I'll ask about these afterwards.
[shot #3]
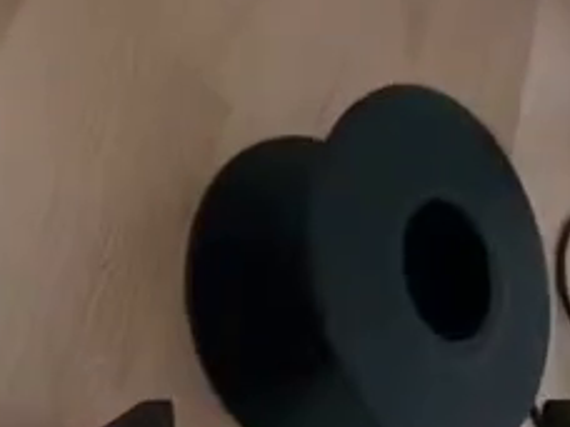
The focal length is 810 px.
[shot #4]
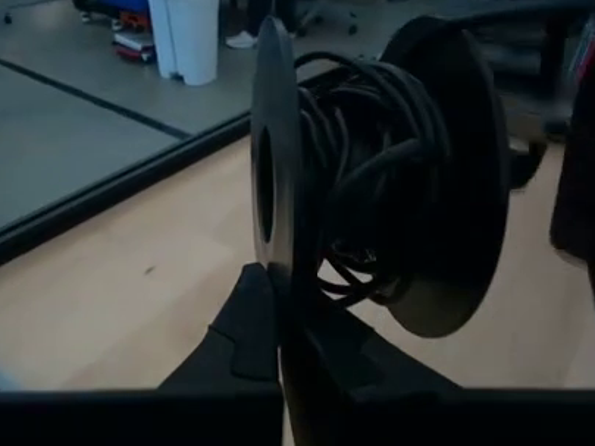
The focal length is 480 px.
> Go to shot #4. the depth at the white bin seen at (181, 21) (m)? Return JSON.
{"value_m": 2.553}
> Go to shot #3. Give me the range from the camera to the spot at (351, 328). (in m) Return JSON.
{"value_m": 0.126}
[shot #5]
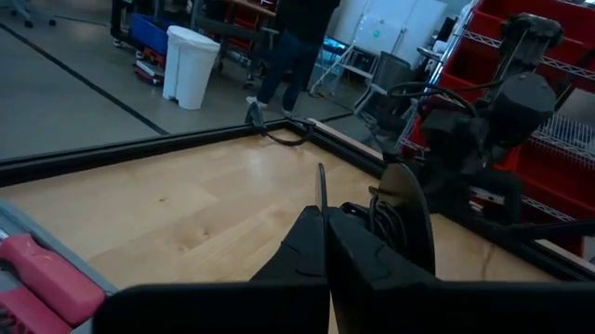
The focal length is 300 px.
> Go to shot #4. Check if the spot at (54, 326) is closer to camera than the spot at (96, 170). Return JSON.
{"value": true}
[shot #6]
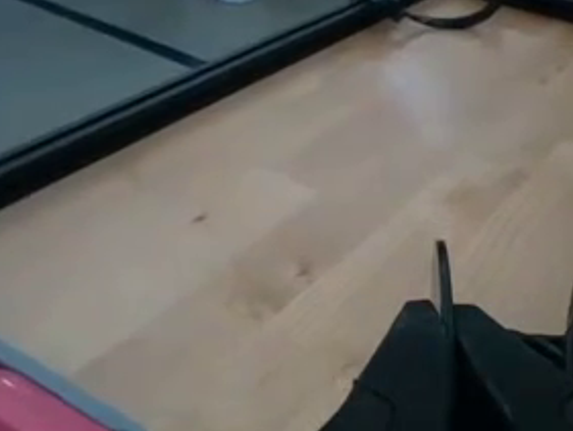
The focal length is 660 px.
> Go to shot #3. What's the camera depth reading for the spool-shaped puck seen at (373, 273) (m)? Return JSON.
{"value_m": 0.131}
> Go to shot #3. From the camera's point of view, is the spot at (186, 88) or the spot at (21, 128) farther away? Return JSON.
{"value": "spot at (186, 88)"}
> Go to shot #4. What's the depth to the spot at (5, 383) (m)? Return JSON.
{"value_m": 0.230}
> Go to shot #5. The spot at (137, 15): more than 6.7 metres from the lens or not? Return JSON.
{"value": false}
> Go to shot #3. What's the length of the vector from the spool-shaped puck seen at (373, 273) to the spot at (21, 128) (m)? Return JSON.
{"value_m": 0.062}
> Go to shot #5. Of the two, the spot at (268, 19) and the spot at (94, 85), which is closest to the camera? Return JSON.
{"value": "spot at (94, 85)"}
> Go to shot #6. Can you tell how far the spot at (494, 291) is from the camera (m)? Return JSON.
{"value_m": 0.315}
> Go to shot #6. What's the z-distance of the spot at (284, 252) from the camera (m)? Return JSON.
{"value_m": 0.347}
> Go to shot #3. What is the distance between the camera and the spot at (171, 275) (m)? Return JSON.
{"value_m": 0.145}
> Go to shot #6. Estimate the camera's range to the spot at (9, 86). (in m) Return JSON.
{"value_m": 2.244}
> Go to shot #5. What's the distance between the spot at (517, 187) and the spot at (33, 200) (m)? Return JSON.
{"value_m": 0.492}
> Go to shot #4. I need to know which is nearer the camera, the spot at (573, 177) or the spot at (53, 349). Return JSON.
{"value": "spot at (573, 177)"}
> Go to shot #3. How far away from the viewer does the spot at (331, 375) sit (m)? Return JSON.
{"value_m": 0.135}
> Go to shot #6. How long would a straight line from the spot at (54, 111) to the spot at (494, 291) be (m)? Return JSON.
{"value_m": 1.982}
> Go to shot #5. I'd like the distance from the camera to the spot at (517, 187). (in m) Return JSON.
{"value_m": 0.317}
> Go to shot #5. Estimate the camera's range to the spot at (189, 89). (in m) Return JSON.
{"value_m": 2.610}
